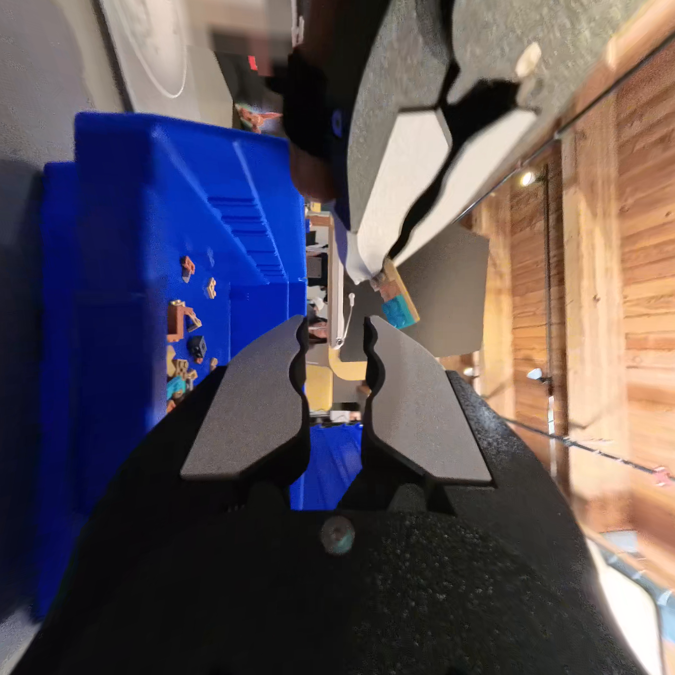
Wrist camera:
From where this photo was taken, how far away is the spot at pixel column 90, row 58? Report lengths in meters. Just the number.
0.138
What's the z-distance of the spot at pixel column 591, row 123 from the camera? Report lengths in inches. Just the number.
91.0
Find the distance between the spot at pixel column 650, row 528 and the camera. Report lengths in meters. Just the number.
2.097
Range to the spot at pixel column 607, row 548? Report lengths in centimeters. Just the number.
169.5
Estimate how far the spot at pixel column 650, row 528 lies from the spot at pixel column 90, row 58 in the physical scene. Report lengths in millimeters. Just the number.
3490
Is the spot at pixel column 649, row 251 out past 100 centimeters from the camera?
yes
